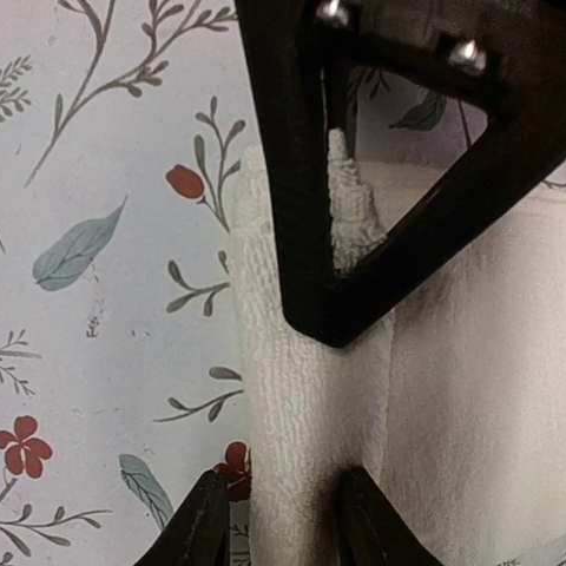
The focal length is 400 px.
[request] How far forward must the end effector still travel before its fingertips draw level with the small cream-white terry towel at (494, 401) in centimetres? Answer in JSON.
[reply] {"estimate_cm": 2.2}
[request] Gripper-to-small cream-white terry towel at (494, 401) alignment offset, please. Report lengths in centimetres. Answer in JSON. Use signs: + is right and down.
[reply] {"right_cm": 6.8, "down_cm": -0.5}
